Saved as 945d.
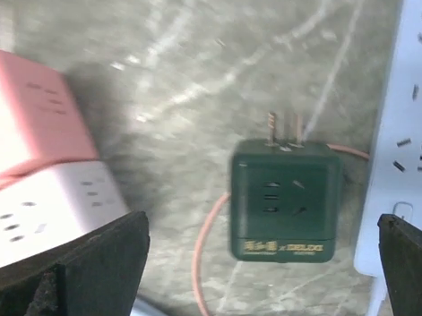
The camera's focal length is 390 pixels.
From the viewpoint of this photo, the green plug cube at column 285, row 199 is 0.191 m away.
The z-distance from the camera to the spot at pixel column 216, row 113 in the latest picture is 0.250 m.
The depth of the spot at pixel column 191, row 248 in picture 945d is 0.265 m.
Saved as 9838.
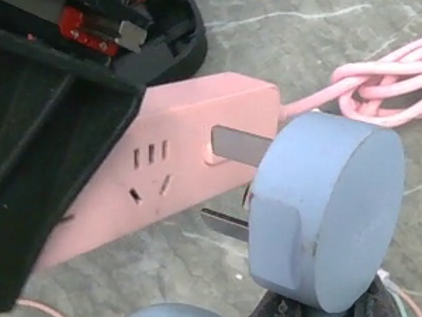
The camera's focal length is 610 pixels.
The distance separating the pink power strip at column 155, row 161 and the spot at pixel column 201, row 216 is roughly 0.167 m.
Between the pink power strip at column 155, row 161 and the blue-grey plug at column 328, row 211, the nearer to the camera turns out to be the blue-grey plug.
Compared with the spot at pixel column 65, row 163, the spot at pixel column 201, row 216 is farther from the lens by 0.205 m.
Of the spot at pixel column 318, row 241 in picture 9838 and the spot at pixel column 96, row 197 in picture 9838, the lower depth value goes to the spot at pixel column 318, row 241 in picture 9838.
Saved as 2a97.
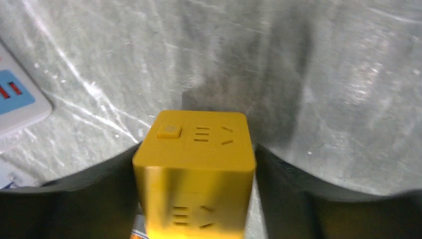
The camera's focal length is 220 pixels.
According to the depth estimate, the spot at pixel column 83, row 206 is 0.071 m from the camera.
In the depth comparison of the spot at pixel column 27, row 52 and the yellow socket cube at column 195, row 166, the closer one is the yellow socket cube at column 195, row 166.
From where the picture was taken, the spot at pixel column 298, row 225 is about 0.073 m away.
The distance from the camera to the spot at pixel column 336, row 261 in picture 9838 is 0.104 m.
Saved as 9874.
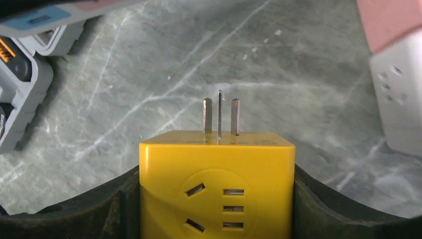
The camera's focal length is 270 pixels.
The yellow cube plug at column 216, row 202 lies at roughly 0.099 m from the camera.
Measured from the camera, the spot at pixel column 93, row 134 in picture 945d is 0.266 m away.
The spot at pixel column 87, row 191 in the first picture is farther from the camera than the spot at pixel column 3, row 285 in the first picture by 0.142 m.
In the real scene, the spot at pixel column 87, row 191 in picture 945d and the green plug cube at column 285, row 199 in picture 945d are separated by 0.110 m, point to point.
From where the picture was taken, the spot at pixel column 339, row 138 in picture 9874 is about 0.178 m away.
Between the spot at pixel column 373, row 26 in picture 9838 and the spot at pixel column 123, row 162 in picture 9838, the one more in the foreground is the spot at pixel column 123, row 162 in picture 9838.
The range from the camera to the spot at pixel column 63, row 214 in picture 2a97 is 0.062 m.
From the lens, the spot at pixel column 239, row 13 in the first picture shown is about 0.240 m away.
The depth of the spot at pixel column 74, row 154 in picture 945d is 0.231 m.
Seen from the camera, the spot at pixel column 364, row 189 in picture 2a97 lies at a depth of 0.146 m.
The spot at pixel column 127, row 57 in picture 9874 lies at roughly 0.249 m from the camera.
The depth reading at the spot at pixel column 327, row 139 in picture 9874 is 0.181 m.
